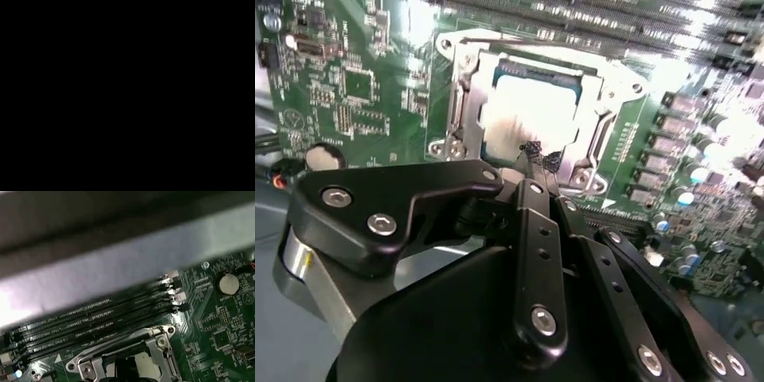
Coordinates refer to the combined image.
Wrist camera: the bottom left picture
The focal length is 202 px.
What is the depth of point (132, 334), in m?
0.18
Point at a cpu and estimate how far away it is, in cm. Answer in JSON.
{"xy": [148, 365], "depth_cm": 17.4}
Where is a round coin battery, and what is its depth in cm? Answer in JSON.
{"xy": [229, 284], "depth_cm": 18.6}
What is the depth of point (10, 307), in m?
0.03
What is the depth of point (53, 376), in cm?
17.1
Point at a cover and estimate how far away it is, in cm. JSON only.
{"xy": [120, 348], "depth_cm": 17.6}
